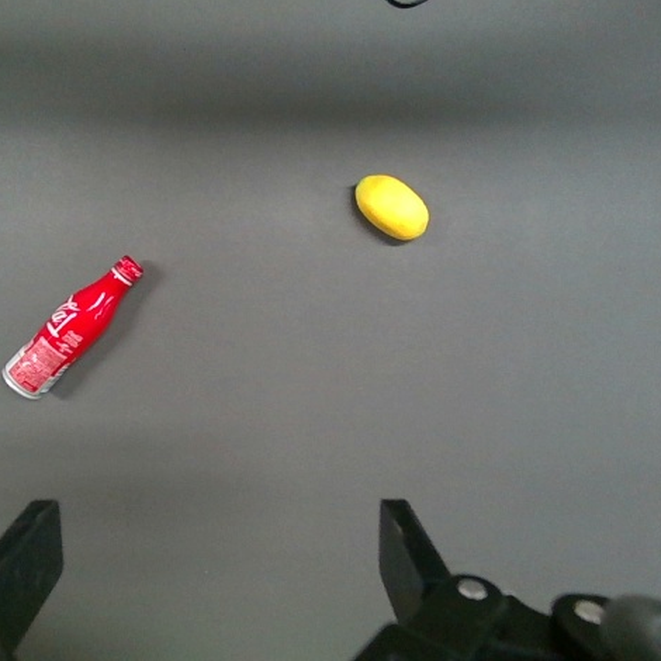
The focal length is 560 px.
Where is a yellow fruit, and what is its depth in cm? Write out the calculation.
Location: (393, 206)
Edges: (360, 180), (423, 234)
Size in pixels = sqrt((423 - 360)**2 + (234 - 180)**2) = 83 px
Physical size ~ 8.1 cm
Distance = focal length * physical size / size in pixels = 560 * 8.1 / 83 = 54.7 cm
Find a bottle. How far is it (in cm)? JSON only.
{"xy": [71, 331], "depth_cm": 54.1}
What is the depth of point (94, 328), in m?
0.547
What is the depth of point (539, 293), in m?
0.589
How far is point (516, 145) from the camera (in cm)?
57.3
